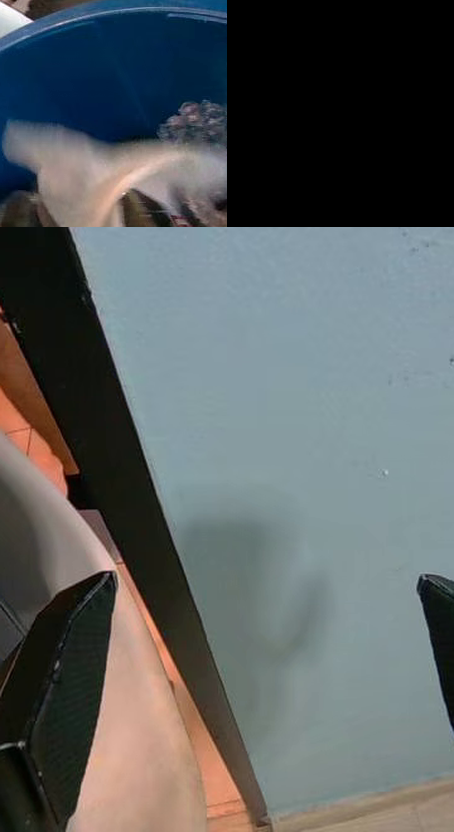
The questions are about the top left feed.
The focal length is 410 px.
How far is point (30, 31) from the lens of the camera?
7.23 inches

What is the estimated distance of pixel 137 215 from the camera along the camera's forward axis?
0.093 m

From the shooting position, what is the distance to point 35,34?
0.181m

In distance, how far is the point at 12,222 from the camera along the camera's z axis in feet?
0.276

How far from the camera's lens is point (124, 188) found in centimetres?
11.6

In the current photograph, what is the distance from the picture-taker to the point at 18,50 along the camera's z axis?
0.184 m
